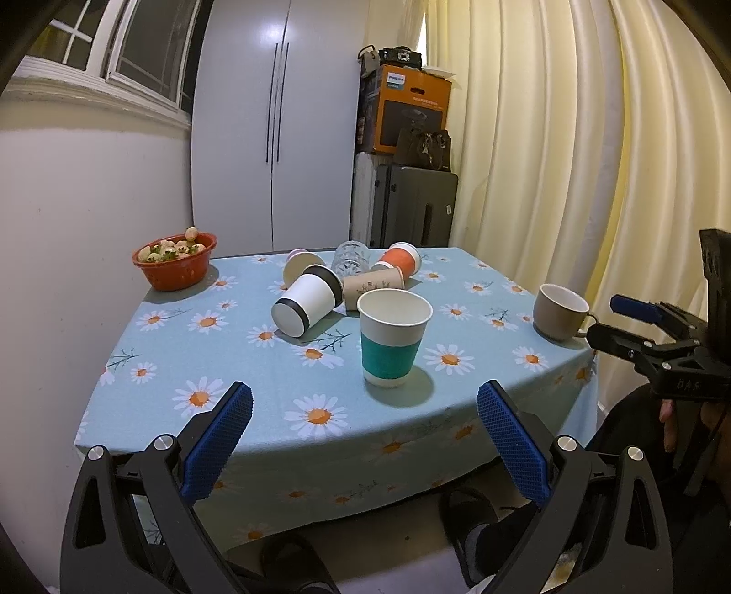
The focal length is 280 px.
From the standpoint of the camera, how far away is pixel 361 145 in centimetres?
154.2

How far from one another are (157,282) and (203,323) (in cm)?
16.3

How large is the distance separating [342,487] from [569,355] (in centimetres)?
39.1

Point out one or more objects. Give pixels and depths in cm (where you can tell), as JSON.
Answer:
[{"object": "pink-rimmed cup", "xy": [299, 265]}, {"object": "teal-banded paper cup", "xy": [393, 337], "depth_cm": 26.0}, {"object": "clear glass", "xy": [349, 258]}, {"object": "light blue daisy cloth", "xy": [205, 356], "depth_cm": 31.2}, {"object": "orange-banded cup", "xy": [399, 260]}, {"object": "tan printed cup", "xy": [373, 285]}]

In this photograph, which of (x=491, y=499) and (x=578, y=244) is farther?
(x=578, y=244)

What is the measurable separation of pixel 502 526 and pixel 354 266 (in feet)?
1.783

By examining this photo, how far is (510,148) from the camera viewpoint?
101.0cm

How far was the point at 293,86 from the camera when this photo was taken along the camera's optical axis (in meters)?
1.243

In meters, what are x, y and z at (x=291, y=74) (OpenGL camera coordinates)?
(-0.443, 1.358, -1.200)

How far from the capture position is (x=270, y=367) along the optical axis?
1.030ft

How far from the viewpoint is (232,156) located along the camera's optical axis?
134.8cm

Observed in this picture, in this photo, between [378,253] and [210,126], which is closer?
[378,253]

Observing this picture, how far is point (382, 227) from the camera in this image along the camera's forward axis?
4.915 feet

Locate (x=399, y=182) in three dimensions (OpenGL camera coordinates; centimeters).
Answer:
(15.7, 59.5, -126.7)

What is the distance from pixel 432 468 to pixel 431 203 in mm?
1286

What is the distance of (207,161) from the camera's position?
1.302m

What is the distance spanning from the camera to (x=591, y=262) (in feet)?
2.396

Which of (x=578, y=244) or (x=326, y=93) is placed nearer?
(x=578, y=244)
